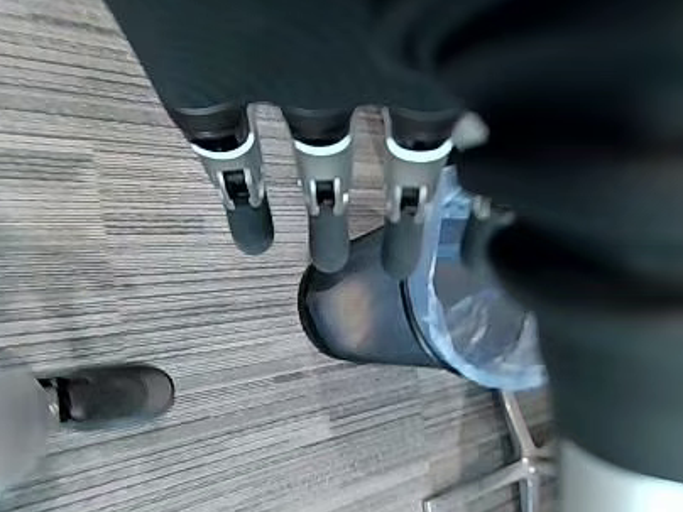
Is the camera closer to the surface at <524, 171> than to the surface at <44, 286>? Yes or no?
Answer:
Yes
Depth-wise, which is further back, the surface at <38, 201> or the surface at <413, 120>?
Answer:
The surface at <38, 201>, I'd say.
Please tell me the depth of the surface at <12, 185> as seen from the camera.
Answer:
Approximately 55.5 centimeters.
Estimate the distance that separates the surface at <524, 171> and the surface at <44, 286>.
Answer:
roughly 57.8 centimeters
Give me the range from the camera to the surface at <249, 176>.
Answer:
That's 15.9 centimeters.
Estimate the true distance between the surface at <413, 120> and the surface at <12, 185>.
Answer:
roughly 54.3 centimeters
